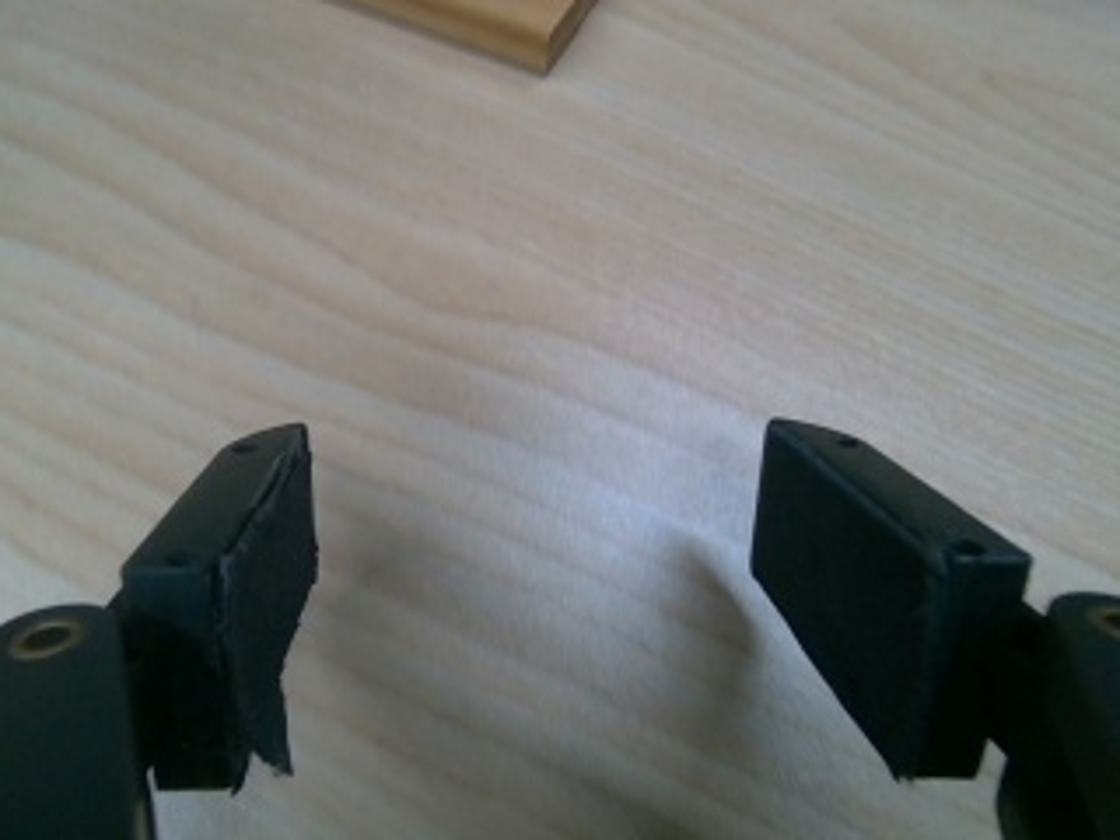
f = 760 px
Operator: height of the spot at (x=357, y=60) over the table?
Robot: 0.0 in.
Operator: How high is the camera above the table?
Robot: 4.3 in.
